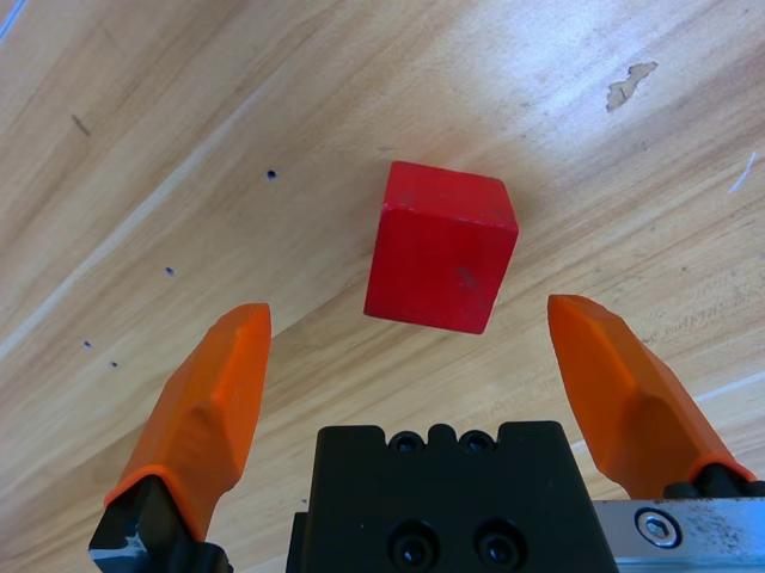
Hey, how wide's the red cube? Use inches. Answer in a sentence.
It measures about 1.6 inches.
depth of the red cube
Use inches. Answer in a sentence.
I'd say 5.4 inches.
